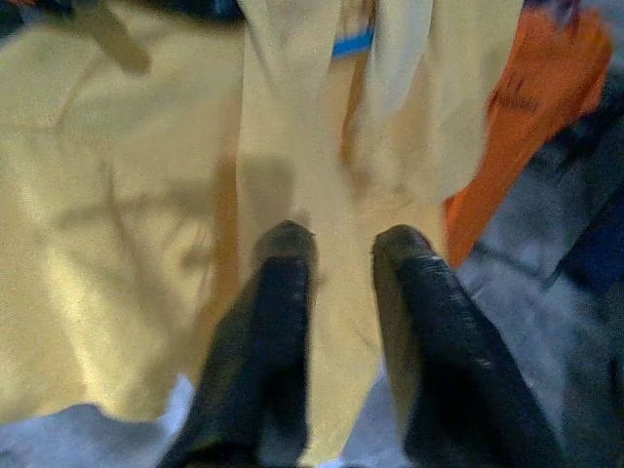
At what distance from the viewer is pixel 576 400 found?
90.6 cm

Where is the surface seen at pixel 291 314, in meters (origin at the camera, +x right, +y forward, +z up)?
(-0.003, 0.063, -0.013)

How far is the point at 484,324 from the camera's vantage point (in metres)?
0.067

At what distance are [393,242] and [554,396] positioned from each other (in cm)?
104.4

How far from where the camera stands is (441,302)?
67 mm

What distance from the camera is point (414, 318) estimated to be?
6.5cm

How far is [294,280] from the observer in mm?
69

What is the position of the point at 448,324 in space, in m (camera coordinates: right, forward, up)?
(0.022, 0.063, -0.015)

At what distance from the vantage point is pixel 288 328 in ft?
0.203

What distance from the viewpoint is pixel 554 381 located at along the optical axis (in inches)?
36.50

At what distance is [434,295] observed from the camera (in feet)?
0.225

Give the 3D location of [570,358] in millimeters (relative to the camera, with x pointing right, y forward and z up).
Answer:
(646, 977, -312)

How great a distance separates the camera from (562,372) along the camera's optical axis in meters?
0.946
